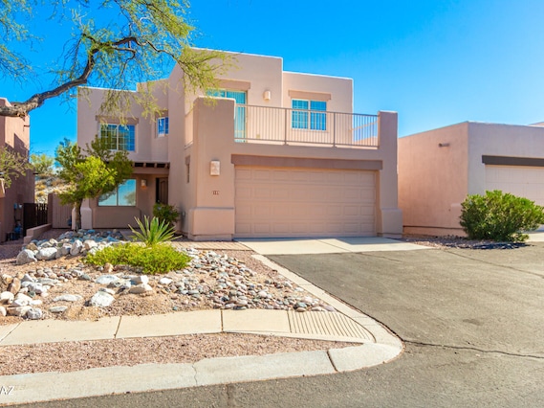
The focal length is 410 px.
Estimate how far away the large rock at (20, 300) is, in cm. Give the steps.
Endpoints: (13, 300), (32, 300)
True size ≈ 27.2 cm
Apparent size = 32 - 13 = 19 px
Distance from the camera = focal length · true size / apparent size = 410 · 27.2 / 19 = 586.9 cm
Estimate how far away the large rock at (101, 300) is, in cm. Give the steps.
Endpoints: (90, 298), (114, 300)
True size ≈ 36.3 cm
Apparent size = √((114 - 90)² + (300 - 298)²) = 24 px
Distance from the camera = focal length · true size / apparent size = 410 · 36.3 / 24 = 620.1 cm
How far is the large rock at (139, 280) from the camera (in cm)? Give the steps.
Endpoints: (130, 280), (148, 279)
True size ≈ 30.5 cm
Apparent size = √((148 - 130)² + (280 - 279)²) = 18 px
Distance from the camera = focal length · true size / apparent size = 410 · 30.5 / 18 = 694.7 cm
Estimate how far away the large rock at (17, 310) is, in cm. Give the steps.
Endpoints: (7, 309), (31, 307)
True size ≈ 33.6 cm
Apparent size = √((31 - 7)² + (309 - 307)²) = 24 px
Distance from the camera = focal length · true size / apparent size = 410 · 33.6 / 24 = 574.0 cm
